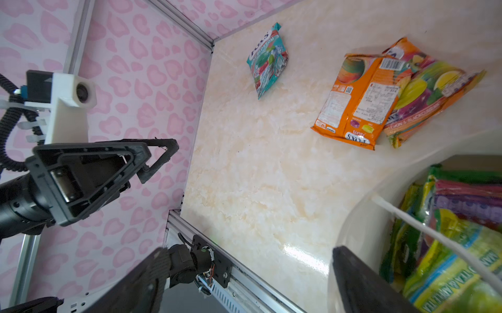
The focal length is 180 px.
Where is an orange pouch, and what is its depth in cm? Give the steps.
Location: (368, 86)
Opposite edges: (334, 84), (391, 111)
Span in the image = sqrt((391 - 334)**2 + (111 - 84)**2) = 63 px
True span ~ 11.6 cm
Distance from the camera = focal length * true span / span in the image = 180 * 11.6 / 63 = 33.1 cm
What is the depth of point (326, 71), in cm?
41.1
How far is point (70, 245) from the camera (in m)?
0.562
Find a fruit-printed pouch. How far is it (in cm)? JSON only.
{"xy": [267, 60], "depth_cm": 48.4}
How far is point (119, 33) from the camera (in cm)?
58.2
